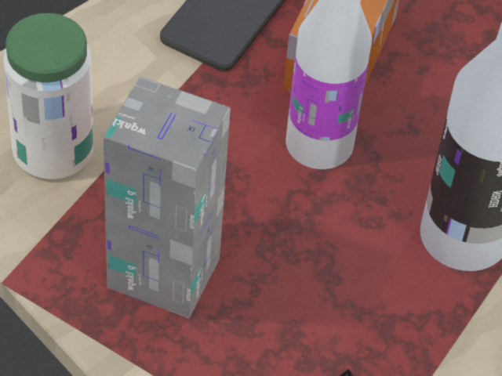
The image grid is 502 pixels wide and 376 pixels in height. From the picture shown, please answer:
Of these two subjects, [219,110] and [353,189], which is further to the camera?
[353,189]

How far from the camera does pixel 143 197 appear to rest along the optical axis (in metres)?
1.230

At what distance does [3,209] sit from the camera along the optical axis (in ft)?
4.569

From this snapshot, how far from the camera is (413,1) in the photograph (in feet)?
5.125

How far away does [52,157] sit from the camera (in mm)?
1383

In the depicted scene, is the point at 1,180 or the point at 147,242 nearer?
the point at 147,242

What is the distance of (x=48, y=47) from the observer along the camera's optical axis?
4.313ft

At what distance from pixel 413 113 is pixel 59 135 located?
32.6 cm

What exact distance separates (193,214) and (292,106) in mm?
213

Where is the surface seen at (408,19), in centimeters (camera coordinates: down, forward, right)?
(-15.7, 154.7, 14.7)

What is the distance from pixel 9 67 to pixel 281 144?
261 millimetres

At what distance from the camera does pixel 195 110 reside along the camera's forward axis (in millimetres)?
1210

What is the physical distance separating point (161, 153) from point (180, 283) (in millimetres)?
155

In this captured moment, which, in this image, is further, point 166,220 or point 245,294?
point 245,294

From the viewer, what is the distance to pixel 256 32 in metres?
1.517

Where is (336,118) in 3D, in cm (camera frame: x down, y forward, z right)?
(-5.8, 138.2, 7.2)

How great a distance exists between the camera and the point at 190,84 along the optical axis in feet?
4.872
